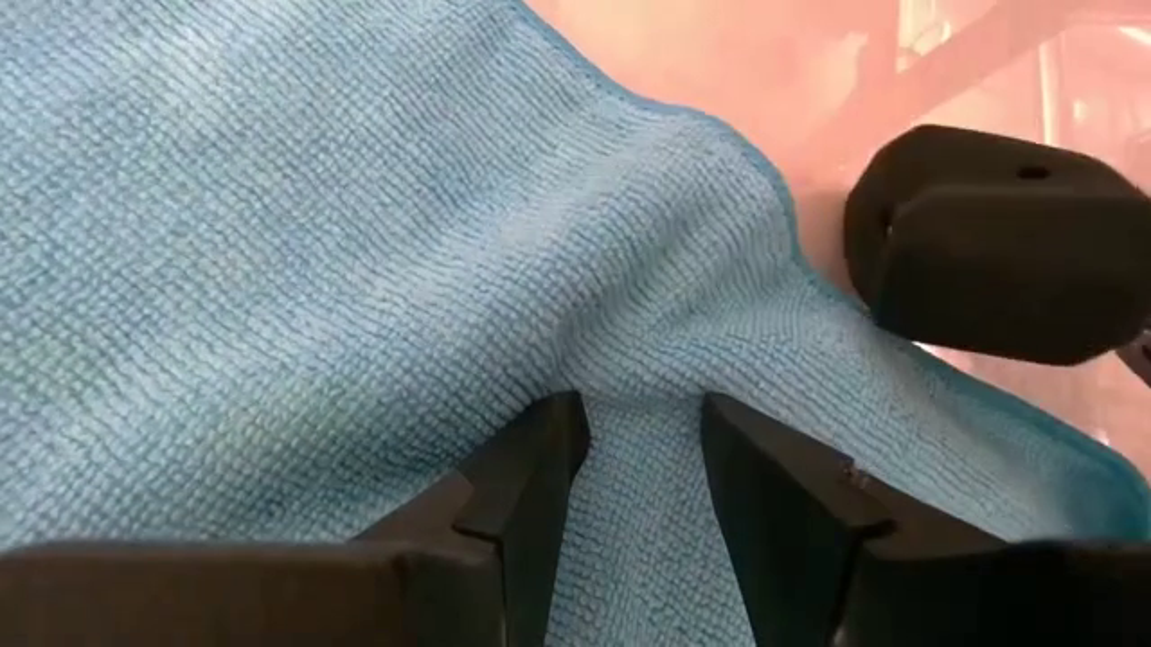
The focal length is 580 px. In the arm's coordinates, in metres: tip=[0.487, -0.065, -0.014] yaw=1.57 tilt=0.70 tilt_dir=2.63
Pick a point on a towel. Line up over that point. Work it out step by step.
Towel: at (639, 362)
Going straight down, the gripper lands at: (634, 430)
Error right in the picture ≈ -0.001 m
Error up in the picture ≈ 0.011 m
Picture right, in the arm's axes = (cos(yaw), sin(yaw)) = (cos(1.57), sin(1.57)) = (0.001, 1.000)
Picture up, in the arm's axes = (-sin(yaw), cos(yaw)) = (-1.000, 0.001)
Move = error right · picture right + error up · picture up = -0.001 · (0.001, 1.000) + 0.011 · (-1.000, 0.001) = (-0.011, -0.001) m
New position = tip + move = (0.487, -0.065) + (-0.011, -0.001) = (0.476, -0.066) m
Distance to move = √((-0.011)² + (-0.001)²) = 0.011 m
Already lined up (within 0.02 m)? 0.011 < 0.02, so yes
